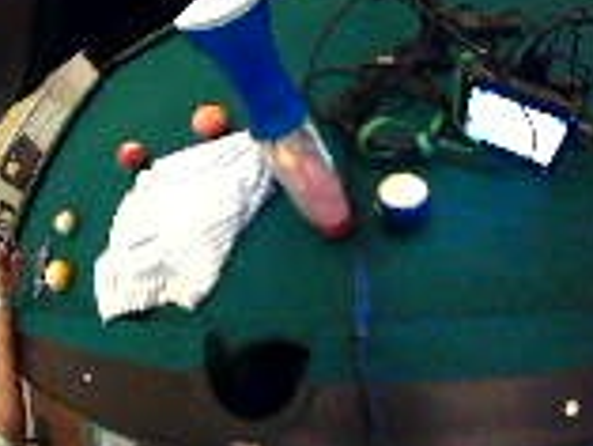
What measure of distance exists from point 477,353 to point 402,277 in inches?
3.95

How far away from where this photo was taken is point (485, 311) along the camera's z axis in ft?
0.72

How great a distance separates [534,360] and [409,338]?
11.3 cm

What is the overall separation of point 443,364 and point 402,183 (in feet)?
0.56

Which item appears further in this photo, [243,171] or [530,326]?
[243,171]

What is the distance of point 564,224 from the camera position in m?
0.23

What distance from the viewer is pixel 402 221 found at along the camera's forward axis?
273 mm

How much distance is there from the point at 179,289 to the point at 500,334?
1.112 ft

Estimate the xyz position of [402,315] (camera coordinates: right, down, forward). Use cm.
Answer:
(9.7, 8.4, 24.3)

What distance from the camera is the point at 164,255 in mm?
341

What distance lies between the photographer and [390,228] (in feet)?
0.96

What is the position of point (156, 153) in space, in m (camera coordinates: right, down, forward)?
(-0.257, -0.132, 0.497)

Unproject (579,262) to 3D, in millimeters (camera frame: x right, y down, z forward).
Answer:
(283, 31, 201)

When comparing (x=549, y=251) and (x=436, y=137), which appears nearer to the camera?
(x=549, y=251)

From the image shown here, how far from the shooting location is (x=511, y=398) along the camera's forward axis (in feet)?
0.53

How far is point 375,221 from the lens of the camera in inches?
11.93

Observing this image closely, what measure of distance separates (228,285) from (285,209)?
110 mm

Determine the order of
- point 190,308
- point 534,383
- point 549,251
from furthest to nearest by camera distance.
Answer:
point 190,308
point 549,251
point 534,383

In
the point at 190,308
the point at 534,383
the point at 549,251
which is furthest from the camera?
the point at 190,308

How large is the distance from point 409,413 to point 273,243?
22.2 centimetres

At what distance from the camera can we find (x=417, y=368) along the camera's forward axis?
0.676 ft

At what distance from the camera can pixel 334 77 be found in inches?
17.68
